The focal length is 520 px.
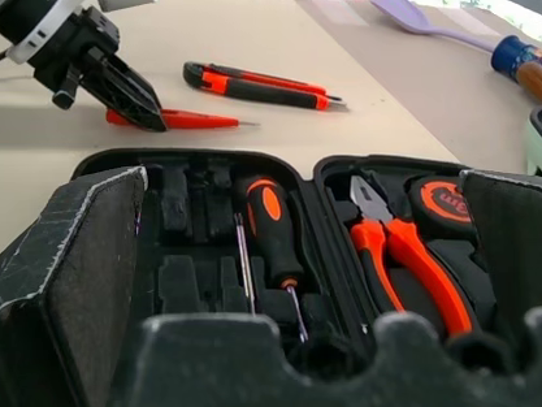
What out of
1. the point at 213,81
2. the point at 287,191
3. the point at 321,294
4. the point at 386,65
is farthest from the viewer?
the point at 386,65

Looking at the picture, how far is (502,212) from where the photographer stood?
87 mm

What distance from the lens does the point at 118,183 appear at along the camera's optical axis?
86 millimetres

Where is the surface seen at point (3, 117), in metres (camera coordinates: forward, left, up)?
(0.380, 0.201, 0.065)

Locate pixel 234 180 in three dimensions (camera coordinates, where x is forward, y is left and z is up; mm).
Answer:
(337, 24, 16)

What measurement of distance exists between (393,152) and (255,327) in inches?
15.70

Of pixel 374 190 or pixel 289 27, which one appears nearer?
pixel 374 190

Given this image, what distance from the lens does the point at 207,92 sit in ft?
1.522

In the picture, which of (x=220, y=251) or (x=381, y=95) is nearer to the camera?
(x=220, y=251)

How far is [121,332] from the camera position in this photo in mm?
82

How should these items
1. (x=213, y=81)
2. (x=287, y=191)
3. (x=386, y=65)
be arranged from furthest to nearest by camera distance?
(x=386, y=65), (x=213, y=81), (x=287, y=191)

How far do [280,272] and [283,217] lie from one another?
0.137 ft

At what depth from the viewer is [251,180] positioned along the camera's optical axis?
1.104ft

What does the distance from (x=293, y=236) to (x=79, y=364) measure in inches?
9.21

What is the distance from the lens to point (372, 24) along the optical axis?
71.1cm

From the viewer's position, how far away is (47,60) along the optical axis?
1.092ft

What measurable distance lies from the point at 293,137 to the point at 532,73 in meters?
0.316

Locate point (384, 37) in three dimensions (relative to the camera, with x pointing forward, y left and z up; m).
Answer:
(0.672, -0.151, 0.223)

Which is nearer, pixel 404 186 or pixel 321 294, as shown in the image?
pixel 321 294

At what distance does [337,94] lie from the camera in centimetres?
50.8

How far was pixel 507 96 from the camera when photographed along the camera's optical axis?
1.920 feet

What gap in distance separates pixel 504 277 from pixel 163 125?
1.100 feet

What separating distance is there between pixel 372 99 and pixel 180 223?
291 mm
